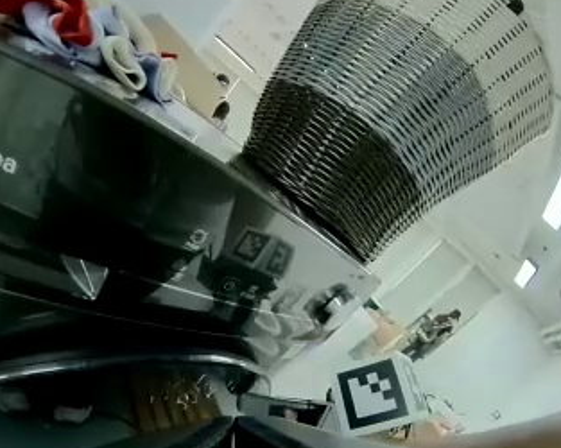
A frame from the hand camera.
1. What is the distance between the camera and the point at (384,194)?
around 38.3 centimeters
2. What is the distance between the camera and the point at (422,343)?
around 438.9 centimeters
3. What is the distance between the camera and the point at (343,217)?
around 38.0 centimeters
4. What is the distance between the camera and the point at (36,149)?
around 10.1 centimeters
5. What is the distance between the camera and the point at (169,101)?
around 25.7 centimeters
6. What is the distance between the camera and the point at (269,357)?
around 34.9 centimeters
